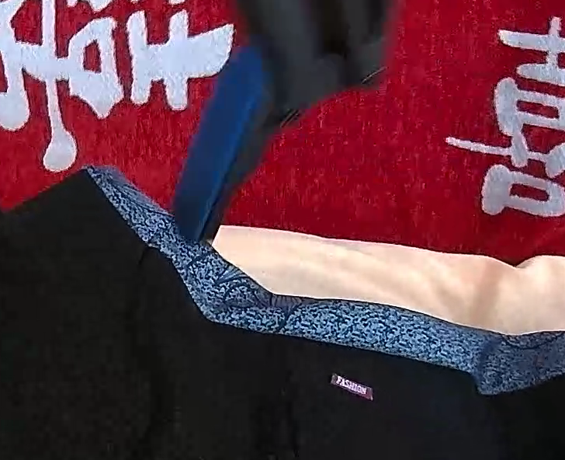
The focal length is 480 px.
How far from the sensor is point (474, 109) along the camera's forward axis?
287mm

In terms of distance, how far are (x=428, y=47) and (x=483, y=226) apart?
12.8 centimetres

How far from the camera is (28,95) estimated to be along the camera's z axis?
279mm

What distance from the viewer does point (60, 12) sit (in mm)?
260

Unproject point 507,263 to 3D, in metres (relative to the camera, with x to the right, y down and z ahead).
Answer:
(0.166, 0.017, 0.326)

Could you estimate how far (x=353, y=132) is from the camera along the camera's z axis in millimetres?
298

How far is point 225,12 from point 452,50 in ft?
0.449

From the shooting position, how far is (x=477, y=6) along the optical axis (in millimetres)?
261

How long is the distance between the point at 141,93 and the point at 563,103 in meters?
0.271

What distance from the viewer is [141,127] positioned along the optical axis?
0.291m

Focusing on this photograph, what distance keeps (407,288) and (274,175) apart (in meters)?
0.113

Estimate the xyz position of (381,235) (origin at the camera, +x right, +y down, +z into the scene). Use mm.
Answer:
(69, 2, 330)

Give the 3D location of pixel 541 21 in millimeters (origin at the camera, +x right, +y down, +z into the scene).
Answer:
(170, -143, 258)

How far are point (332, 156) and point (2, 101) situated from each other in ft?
0.733

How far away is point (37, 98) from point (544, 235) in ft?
1.176

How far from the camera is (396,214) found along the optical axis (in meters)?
0.322

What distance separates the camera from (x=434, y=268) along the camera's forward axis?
321mm

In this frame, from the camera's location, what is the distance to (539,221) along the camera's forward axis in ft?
1.014
